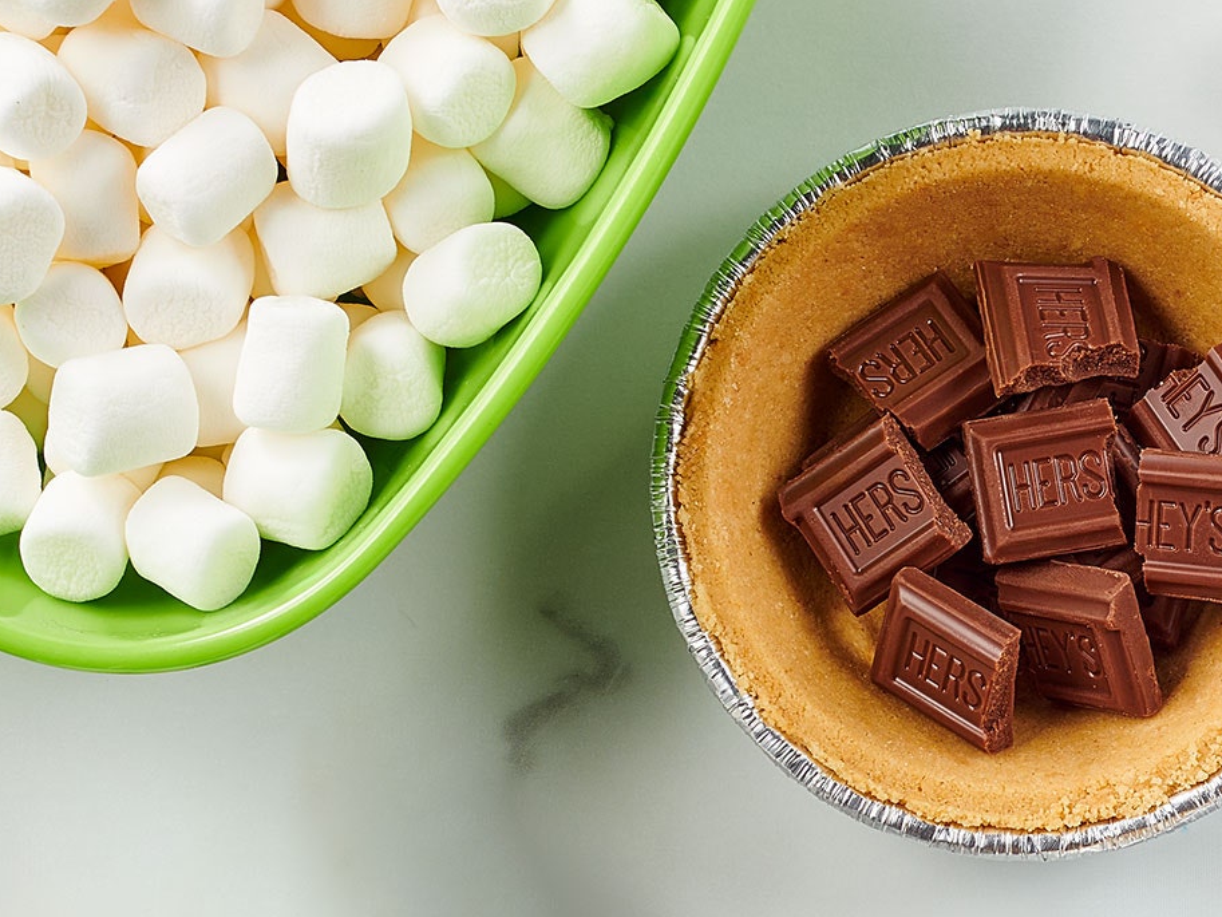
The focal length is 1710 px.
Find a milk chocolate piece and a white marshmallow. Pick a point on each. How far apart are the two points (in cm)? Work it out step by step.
Milk chocolate piece: pixel (870, 512), depth ~ 22.0 cm
White marshmallow: pixel (121, 411), depth ~ 19.1 cm
Offset across the image ~ 8.8 cm
Depth offset = 22.0 - 19.1 = 2.9 cm
Total distance = sqrt(offset across the image**2 + depth offset**2) = sqrt(8.8**2 + 2.9**2) = 9.3 cm
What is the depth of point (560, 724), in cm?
24.4
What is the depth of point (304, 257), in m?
0.197
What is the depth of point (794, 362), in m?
0.226
